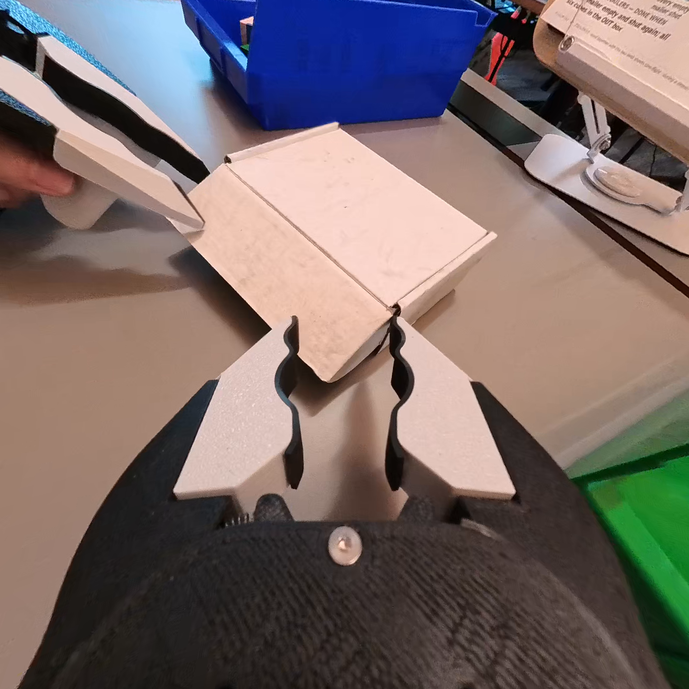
Q1. Of pixel (635,451) and pixel (539,43), which lies nearer to the camera?
A1. Pixel (635,451) is closest.

Q2. What's the depth of pixel (609,535) in this frame, in cm? A rough figure will do.
A2. The camera is 12 centimeters from pixel (609,535).

Q3. What depth would a depth sensor at the camera report for pixel (414,145), in cm? A rough figure will do.
A3. Roughly 36 centimeters.

Q4. Camera distance of pixel (12,275), in cm? A rough figure will do.
A4. 18 centimeters or so.

Q5. how far away is pixel (38,204) from the camera in this shot
I need it in cm. A rough figure will do.
A5. It's 21 centimeters away.

Q6. If I'm looking through this camera, how far away is pixel (287,341), in cm? A rough figure will do.
A6. Pixel (287,341) sits about 11 centimeters away.

Q7. From pixel (539,43), how far is pixel (609,535), in cm? A rough figure will do.
A7. That's roughly 48 centimeters.

